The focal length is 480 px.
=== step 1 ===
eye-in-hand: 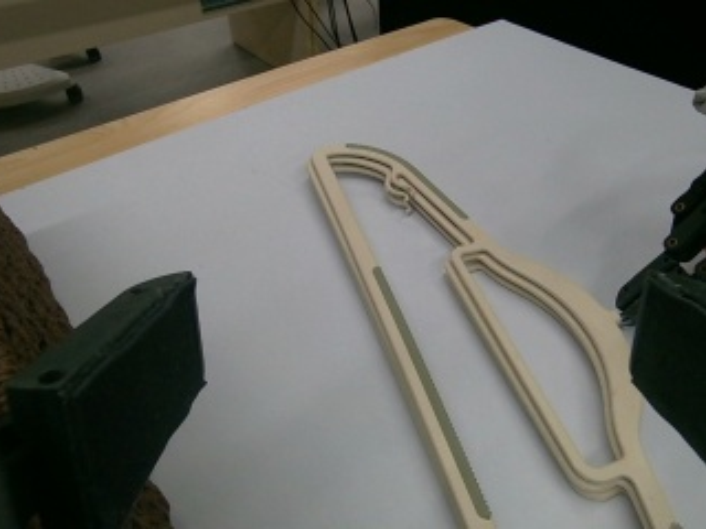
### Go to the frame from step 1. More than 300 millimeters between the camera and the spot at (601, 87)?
Yes.

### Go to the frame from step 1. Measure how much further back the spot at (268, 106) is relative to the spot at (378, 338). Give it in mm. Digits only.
190

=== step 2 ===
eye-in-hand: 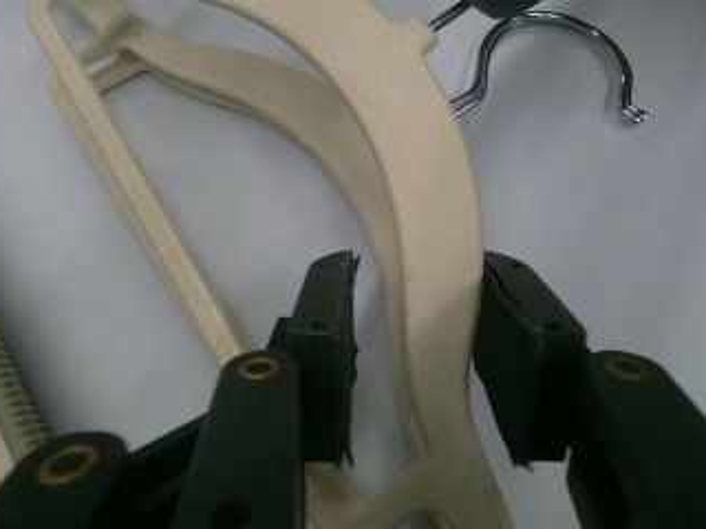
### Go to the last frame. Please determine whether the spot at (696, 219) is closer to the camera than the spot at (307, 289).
No.

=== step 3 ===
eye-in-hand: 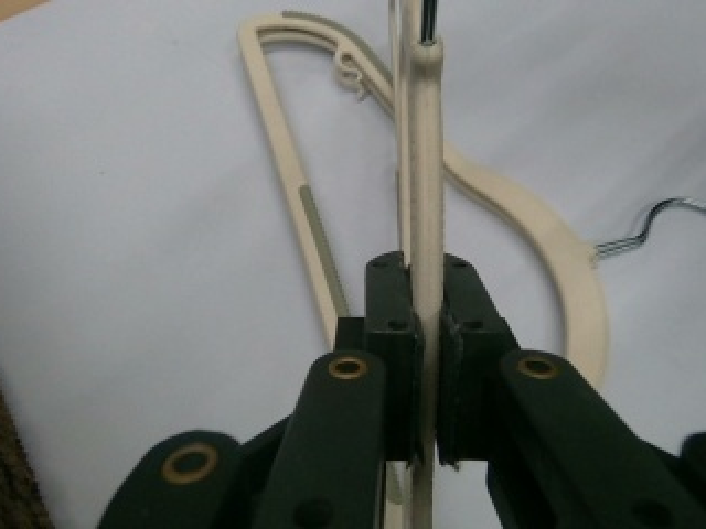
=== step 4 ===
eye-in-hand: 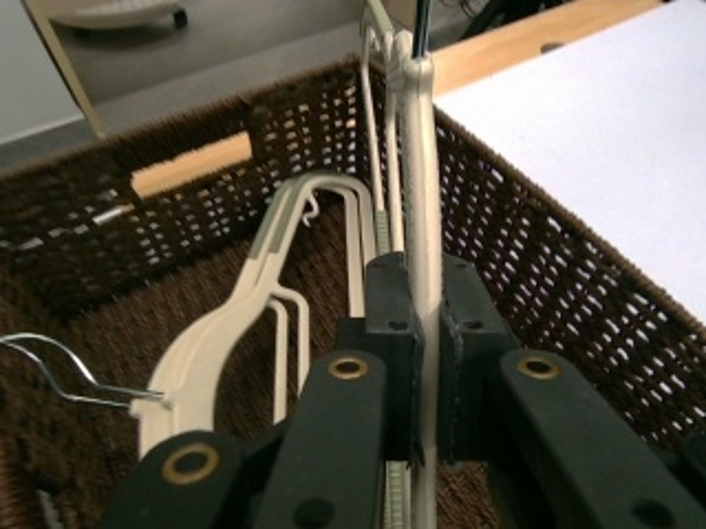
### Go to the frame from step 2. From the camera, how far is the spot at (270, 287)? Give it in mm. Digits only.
131

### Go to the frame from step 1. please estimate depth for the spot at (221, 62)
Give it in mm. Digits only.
1960

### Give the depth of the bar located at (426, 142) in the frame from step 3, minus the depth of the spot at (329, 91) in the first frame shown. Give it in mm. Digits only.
-409

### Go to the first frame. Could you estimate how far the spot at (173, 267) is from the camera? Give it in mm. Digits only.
317

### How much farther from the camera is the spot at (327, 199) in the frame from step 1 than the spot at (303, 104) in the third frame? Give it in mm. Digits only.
71

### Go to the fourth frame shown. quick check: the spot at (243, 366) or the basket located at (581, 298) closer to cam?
basket located at (581, 298)

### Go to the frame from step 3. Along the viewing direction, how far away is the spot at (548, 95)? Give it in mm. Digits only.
279

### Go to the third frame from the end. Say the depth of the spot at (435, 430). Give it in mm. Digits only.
89

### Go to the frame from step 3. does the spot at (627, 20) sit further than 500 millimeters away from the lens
No.

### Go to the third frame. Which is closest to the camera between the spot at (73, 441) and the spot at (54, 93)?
spot at (73, 441)

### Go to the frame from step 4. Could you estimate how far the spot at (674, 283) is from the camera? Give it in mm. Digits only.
363

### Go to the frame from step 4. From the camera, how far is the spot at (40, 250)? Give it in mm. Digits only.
286

